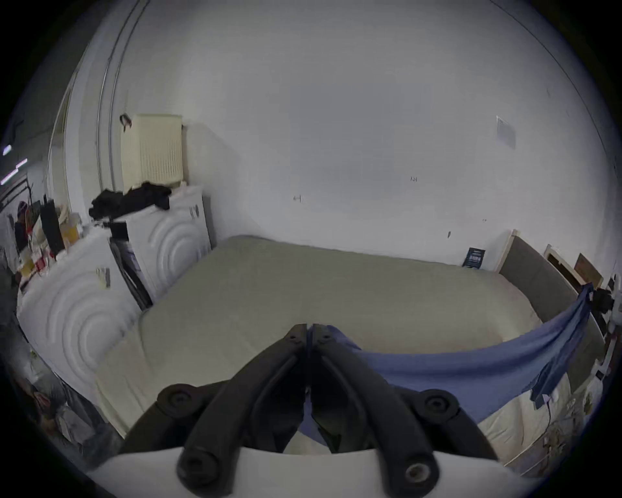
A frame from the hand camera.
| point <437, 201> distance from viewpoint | 87.6 centimetres |
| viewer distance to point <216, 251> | 93.8 centimetres |
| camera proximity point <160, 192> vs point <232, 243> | Point <160, 192> |
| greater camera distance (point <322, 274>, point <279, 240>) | Point <279, 240> |
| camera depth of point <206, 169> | 101.7 centimetres |
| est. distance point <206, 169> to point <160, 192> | 43.7 centimetres |
